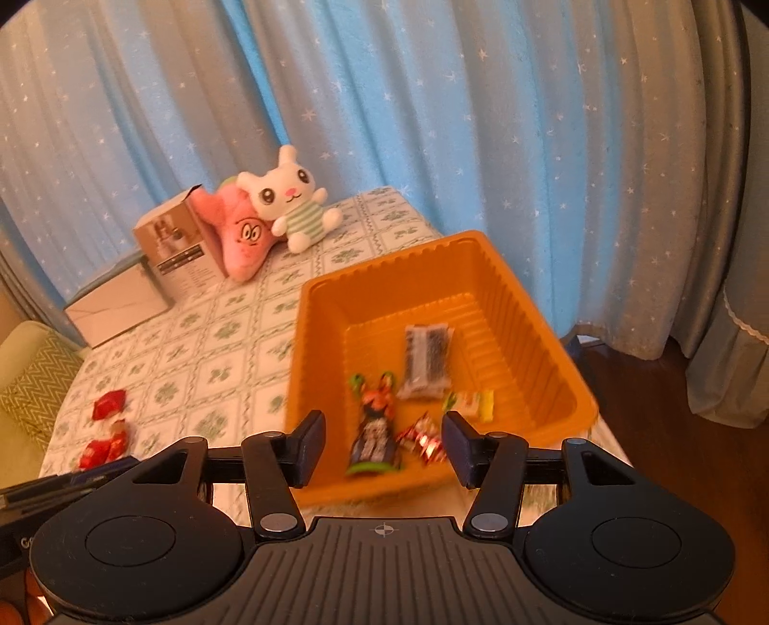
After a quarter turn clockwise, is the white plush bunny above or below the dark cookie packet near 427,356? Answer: above
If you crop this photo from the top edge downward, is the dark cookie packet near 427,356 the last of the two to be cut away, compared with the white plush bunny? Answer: yes
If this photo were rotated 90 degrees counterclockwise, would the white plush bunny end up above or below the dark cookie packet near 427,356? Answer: below
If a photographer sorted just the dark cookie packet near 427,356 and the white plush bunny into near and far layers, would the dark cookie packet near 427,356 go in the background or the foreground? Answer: the foreground
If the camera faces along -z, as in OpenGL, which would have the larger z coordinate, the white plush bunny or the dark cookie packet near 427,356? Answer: the dark cookie packet
